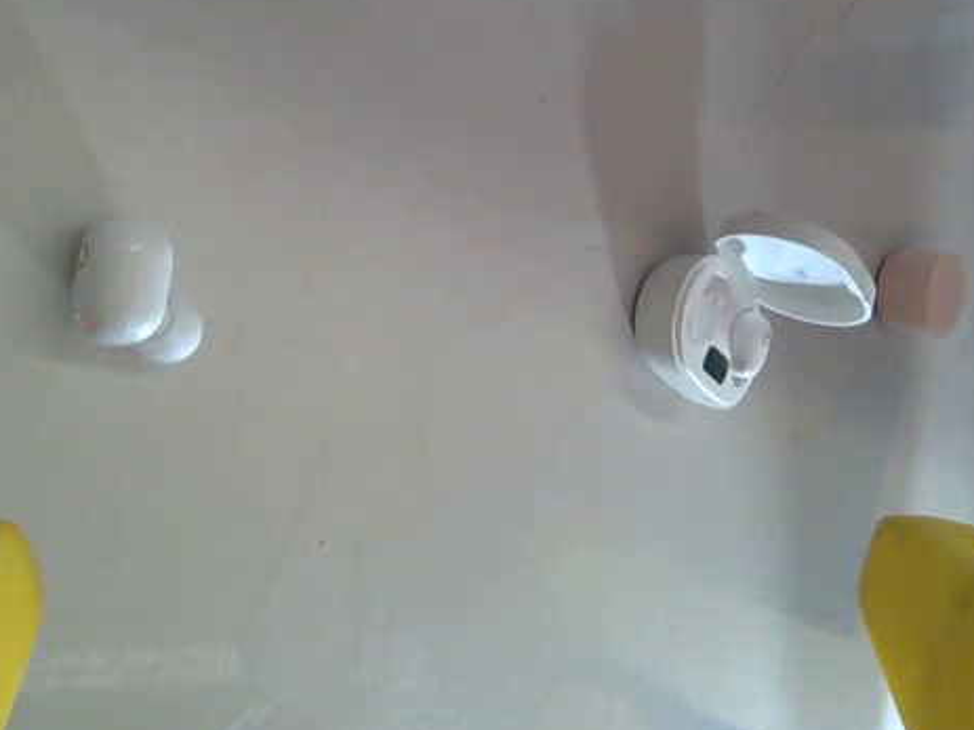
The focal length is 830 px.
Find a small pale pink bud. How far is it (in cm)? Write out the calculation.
Pixel: (922, 289)
Edges: (913, 331), (926, 248)
Apparent span = √((926 - 913)² + (331 - 248)²) = 84 px
True span ≈ 3.9 cm
Depth = focal length × true span / apparent span = 830 × 3.9 / 84 = 38.5 cm
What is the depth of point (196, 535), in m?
0.16
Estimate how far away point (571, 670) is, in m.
0.25
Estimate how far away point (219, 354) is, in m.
0.16
